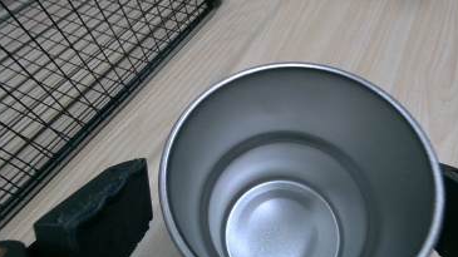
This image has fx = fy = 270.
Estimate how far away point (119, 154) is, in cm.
17.6
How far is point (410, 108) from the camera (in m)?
0.187
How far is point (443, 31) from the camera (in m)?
0.226
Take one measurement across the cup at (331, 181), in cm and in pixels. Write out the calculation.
Real size ≈ 7.0 cm
Opposite edges: (159, 181), (442, 181)
Apparent size = 442 - 159 = 283 px
